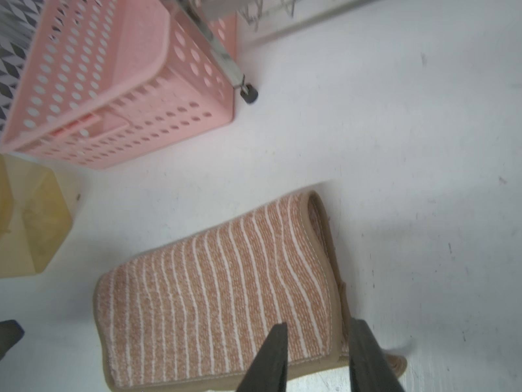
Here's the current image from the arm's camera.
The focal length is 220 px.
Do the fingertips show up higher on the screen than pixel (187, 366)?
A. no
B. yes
B.
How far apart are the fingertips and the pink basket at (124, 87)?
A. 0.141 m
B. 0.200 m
B.
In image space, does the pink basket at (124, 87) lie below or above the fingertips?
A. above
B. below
A.
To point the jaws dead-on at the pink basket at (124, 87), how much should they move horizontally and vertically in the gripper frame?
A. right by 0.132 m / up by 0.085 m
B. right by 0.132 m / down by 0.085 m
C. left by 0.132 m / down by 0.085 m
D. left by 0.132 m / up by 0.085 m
D.
